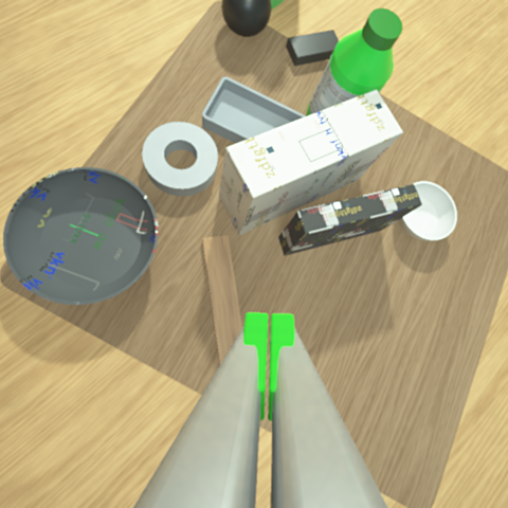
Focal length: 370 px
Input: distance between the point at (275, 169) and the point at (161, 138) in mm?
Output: 141 mm
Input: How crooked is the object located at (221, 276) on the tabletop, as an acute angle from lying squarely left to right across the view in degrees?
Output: 80°
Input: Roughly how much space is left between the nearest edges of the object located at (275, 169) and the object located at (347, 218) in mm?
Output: 19 mm
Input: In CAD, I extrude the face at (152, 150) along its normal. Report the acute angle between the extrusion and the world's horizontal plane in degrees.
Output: 90°
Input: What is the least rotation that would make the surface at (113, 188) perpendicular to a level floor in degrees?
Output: 37°
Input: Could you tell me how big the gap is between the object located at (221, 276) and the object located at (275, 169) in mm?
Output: 11 mm
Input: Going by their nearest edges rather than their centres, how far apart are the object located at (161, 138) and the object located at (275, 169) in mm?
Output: 16 mm
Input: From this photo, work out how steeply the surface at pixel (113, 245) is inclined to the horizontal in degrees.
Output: 0°
